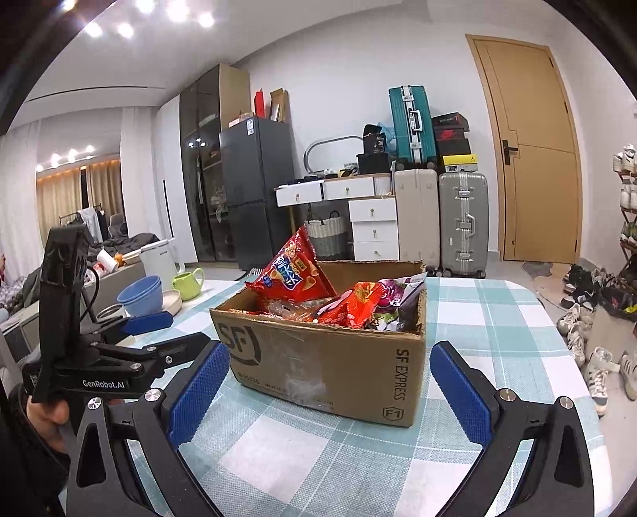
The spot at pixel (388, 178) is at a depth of 1.942 m.
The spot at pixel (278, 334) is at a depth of 0.225 m.
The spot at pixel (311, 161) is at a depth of 2.785 m.
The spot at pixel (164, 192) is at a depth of 3.280 m.
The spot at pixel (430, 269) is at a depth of 1.986 m.
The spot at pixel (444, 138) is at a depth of 1.760 m.
